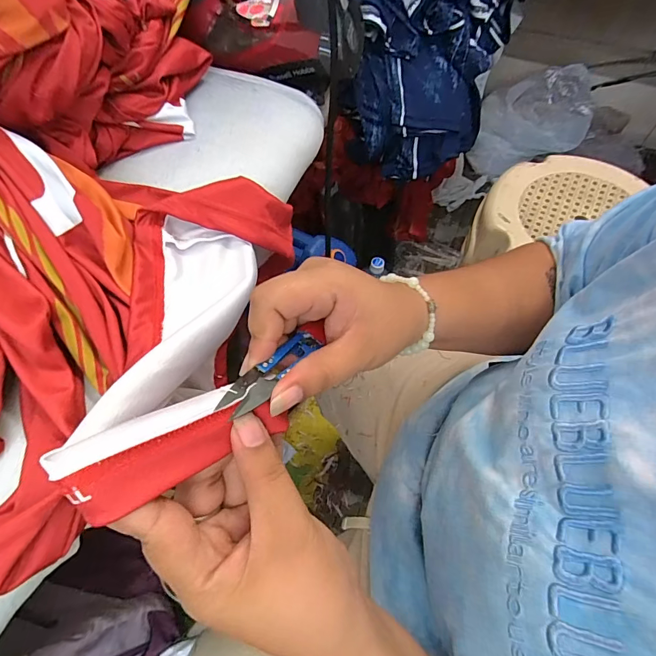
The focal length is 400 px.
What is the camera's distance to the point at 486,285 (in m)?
0.309

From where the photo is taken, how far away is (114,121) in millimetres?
390

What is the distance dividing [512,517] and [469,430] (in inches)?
3.09

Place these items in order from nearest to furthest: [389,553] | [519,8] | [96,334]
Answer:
[96,334] < [389,553] < [519,8]

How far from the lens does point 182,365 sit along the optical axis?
23.8 cm

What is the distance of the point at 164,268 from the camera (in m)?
0.335

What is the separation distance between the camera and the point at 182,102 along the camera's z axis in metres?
0.433

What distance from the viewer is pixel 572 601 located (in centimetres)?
17.6

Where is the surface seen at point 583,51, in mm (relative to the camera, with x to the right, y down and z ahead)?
(824, -892, 1302)

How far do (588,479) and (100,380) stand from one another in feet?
1.041

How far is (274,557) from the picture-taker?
175mm

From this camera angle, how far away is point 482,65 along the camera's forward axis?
0.756 meters

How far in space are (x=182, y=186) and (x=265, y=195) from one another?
9.8 centimetres

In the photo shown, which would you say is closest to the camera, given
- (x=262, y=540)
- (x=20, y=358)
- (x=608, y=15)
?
(x=262, y=540)

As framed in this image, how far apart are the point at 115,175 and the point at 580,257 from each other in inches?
16.62

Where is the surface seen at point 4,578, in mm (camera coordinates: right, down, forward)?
(-200, 155, 250)

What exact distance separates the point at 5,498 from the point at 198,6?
55.4 centimetres

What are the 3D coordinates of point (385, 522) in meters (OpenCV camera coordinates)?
(0.053, 0.176, 0.367)

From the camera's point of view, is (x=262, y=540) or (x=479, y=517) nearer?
(x=262, y=540)

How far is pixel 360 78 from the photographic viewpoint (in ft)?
2.337

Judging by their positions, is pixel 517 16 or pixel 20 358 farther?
pixel 517 16

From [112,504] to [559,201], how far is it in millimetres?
793

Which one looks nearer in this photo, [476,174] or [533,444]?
[533,444]
